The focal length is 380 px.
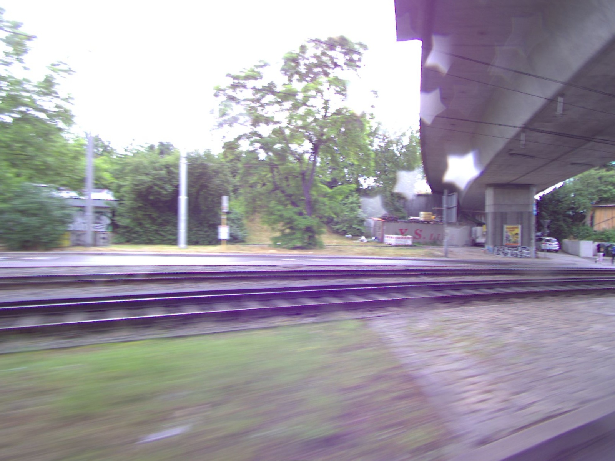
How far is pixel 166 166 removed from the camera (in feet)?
116

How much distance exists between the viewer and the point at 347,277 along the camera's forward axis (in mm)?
11591

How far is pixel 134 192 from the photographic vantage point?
1342 inches

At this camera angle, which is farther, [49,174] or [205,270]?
[49,174]

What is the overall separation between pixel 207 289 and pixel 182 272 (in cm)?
380

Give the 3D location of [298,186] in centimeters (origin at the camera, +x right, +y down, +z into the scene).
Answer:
(-86, -377, 3368)

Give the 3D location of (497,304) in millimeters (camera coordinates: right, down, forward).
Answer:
(3792, 1426, 7573)

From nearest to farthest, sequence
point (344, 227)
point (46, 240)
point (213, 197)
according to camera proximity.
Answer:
point (46, 240), point (213, 197), point (344, 227)

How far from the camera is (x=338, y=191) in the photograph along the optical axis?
106 feet

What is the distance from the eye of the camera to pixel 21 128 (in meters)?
22.0

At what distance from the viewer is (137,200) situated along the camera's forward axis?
109 ft

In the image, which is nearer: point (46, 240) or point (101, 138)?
point (46, 240)

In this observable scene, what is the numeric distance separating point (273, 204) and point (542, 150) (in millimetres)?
18018

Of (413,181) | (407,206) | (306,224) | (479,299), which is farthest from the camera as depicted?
(407,206)

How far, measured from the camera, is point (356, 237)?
148 feet

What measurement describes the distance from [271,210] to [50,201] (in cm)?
1562

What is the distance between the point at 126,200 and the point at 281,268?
24537 mm

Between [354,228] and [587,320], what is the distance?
150 ft

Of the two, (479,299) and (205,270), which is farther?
(205,270)

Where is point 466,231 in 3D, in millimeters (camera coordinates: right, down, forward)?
(20088, 159, 48001)

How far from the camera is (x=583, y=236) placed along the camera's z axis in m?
43.7

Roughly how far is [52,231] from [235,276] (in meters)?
13.9

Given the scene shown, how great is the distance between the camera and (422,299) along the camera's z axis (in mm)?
8596
